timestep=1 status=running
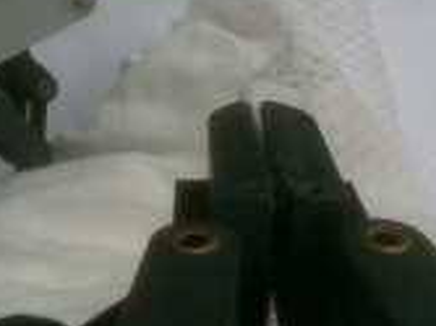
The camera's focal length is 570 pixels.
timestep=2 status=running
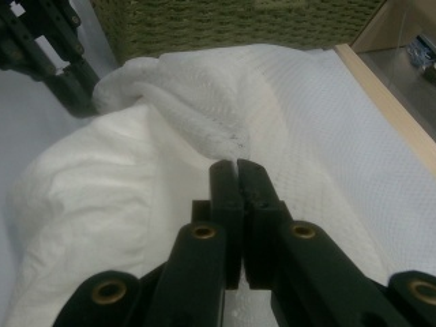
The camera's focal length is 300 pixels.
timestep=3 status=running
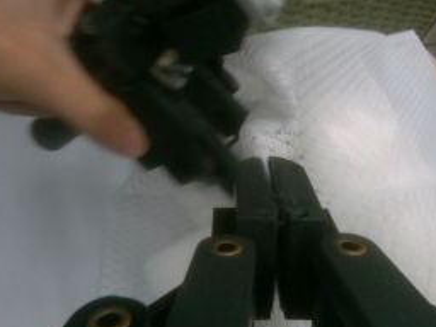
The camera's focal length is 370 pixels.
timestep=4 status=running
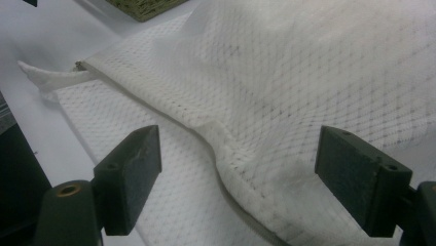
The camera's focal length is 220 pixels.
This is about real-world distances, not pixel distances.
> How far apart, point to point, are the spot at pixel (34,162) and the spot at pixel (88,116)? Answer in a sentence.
From the spot at pixel (34,162) to the spot at pixel (88,116) it is 0.063 m.
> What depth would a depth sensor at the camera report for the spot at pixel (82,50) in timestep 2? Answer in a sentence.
Seen from the camera, the spot at pixel (82,50) in timestep 2 lies at a depth of 0.234 m.
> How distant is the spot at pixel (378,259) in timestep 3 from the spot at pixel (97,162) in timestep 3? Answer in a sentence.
The vector from the spot at pixel (97,162) in timestep 3 to the spot at pixel (378,259) in timestep 3 has a length of 0.258 m.
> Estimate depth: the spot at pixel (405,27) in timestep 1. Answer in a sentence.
The spot at pixel (405,27) in timestep 1 appears at a camera distance of 0.354 m.
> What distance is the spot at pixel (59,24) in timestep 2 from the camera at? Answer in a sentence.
Along the camera's viewing axis, the spot at pixel (59,24) in timestep 2 is 0.212 m out.
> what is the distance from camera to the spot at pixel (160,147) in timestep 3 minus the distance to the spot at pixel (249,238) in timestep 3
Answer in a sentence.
From the camera, the spot at pixel (160,147) in timestep 3 is more distant than the spot at pixel (249,238) in timestep 3 by 0.099 m.
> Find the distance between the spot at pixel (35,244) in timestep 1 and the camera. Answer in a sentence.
From where the picture was taken, the spot at pixel (35,244) in timestep 1 is about 0.167 m away.
